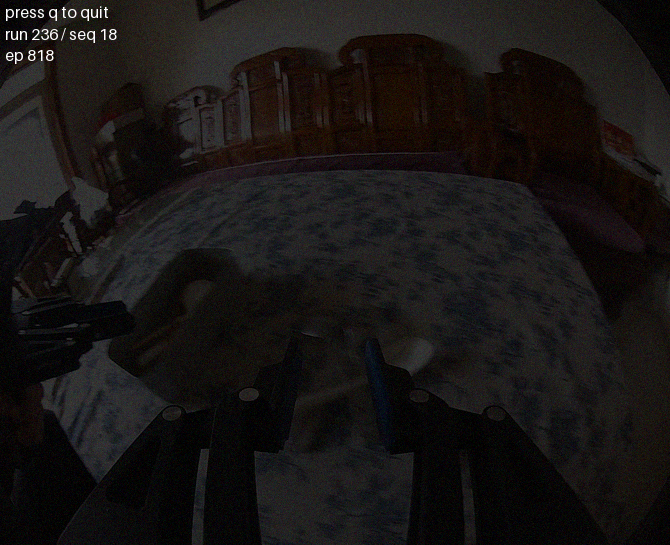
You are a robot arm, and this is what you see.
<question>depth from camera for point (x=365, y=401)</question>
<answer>21 cm.</answer>
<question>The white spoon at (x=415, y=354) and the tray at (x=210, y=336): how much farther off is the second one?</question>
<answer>5 cm.</answer>
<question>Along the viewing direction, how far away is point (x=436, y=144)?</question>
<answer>103 cm.</answer>
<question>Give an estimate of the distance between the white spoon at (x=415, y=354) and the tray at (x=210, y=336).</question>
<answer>23 cm.</answer>
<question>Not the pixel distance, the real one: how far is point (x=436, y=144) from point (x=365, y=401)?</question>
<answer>121 cm.</answer>
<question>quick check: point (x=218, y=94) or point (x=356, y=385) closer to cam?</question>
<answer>Point (x=356, y=385).</answer>
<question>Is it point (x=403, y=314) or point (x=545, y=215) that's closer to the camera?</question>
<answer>Point (x=403, y=314).</answer>
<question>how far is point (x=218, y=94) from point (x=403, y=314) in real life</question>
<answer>177 cm.</answer>
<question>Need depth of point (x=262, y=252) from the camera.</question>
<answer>41 cm.</answer>
